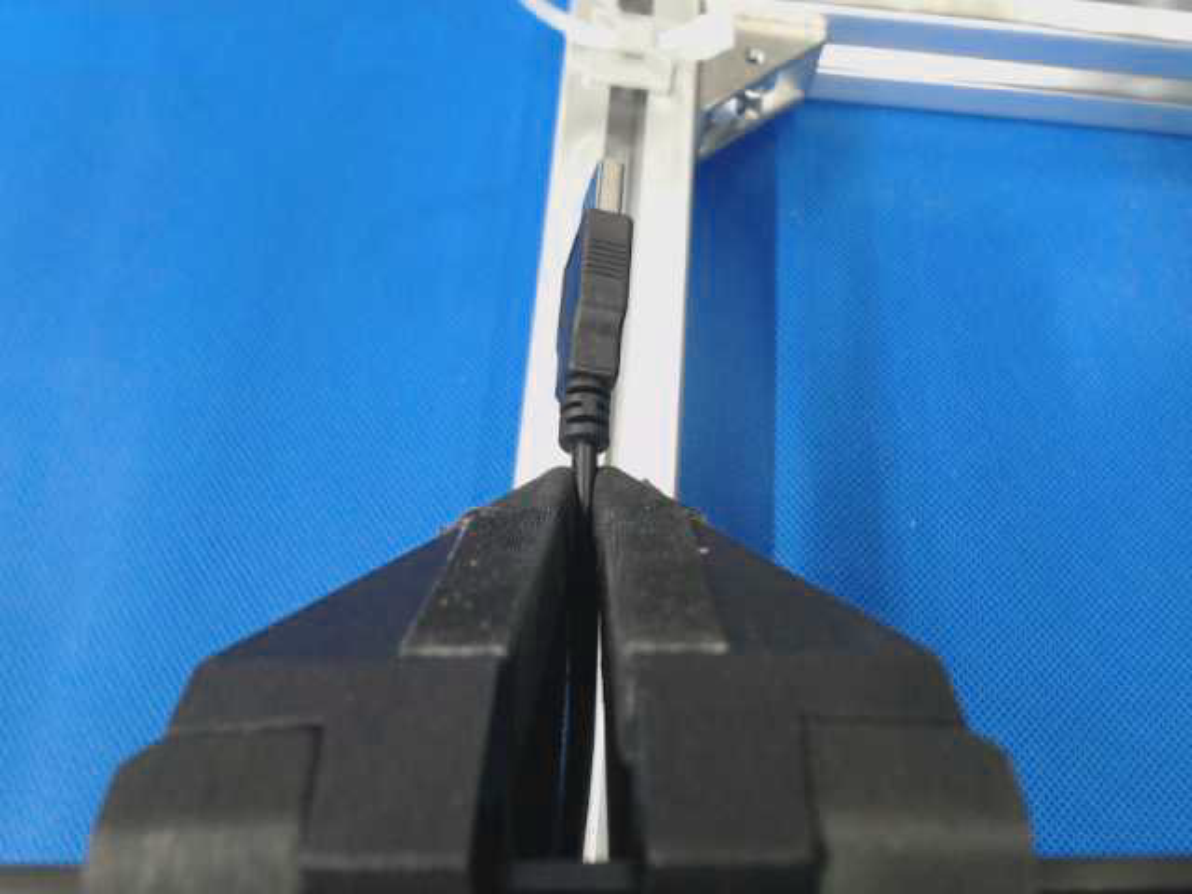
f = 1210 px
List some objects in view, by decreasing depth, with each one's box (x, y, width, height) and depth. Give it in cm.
white plastic rail frame: [514, 0, 678, 859]; 27.9 cm
metal bracket: [698, 15, 129, 143]; 26.8 cm

